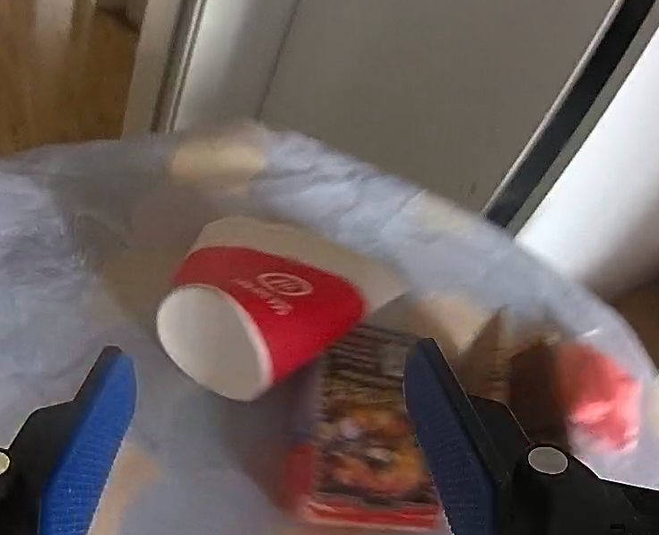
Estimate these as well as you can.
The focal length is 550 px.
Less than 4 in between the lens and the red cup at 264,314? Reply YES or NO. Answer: NO
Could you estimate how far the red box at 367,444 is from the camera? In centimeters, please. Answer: 20.8 cm
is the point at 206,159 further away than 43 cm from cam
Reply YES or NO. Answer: NO
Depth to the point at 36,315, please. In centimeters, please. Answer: 20.1 cm
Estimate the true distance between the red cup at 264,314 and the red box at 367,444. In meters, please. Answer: 0.067 m
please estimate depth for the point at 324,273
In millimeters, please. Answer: 228 mm
